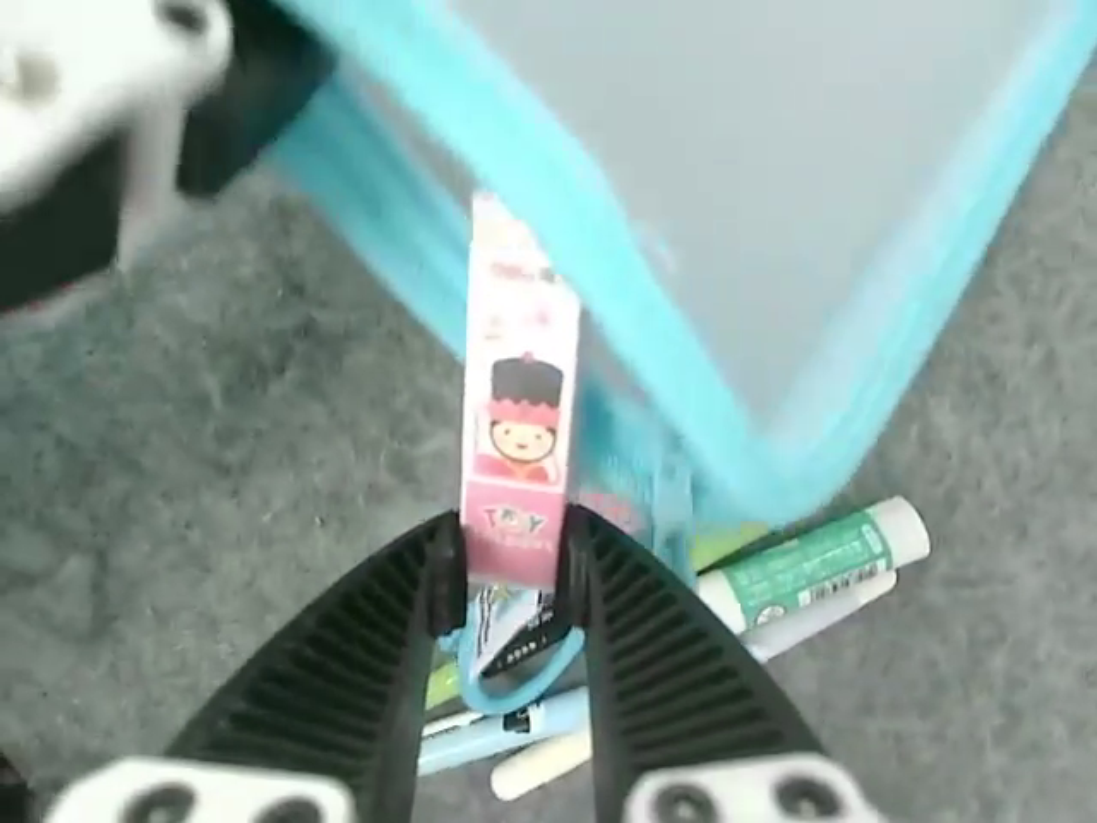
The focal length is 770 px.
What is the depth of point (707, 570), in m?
0.24
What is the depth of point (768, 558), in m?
0.24
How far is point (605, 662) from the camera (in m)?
0.10
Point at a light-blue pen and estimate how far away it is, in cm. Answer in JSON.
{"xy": [561, 712], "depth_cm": 23.8}
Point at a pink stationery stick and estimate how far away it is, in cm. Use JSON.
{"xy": [523, 309], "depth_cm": 11.9}
